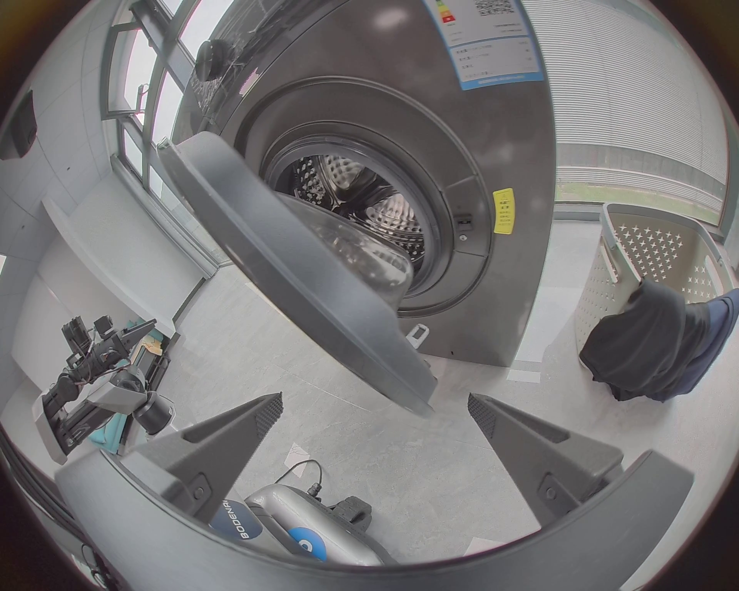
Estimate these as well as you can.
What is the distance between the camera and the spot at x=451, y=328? About 40.7 cm
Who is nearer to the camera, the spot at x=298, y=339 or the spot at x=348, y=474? The spot at x=348, y=474
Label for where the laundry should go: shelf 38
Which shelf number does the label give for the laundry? Shelf 38
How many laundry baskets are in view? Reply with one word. One
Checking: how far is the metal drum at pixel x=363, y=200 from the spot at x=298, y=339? About 68.8 cm
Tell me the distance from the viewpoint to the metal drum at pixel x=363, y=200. About 58.7 cm
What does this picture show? A wide-angle view from a gripper facing a front-loading washing machine with its door open, with a laundry basket holding dark clothes to the right and another robot arm to the left.
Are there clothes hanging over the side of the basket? Yes, dark clothes.
